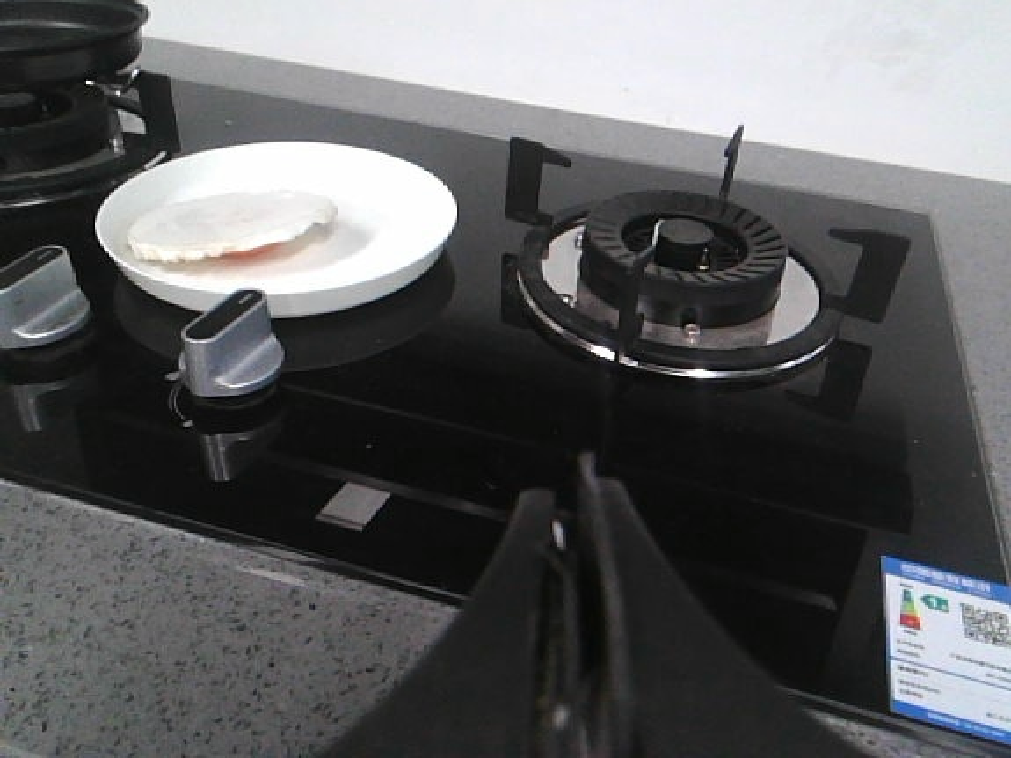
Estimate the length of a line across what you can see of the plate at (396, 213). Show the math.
Physical span ≈ 17.8 cm
Edges: (95, 230), (450, 230)
Span in pixels = 450 - 95 = 355 px
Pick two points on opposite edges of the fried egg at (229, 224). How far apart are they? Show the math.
Physical span ≈ 10.4 cm
Edges: (127, 239), (334, 209)
Span in pixels = √((334 - 127)² + (239 - 209)²) = 209 px
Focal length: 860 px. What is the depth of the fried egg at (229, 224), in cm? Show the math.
Depth = focal length × physical span / span in pixels = 860 × 10.4 / 209 = 42.8 cm
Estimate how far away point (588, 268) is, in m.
0.452
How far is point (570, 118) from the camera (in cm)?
71.1
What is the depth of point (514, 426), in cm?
36.9
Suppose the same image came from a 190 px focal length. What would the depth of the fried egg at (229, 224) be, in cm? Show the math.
Depth = focal length × physical span / span in pixels = 190 × 10.4 / 209 = 9.5 cm
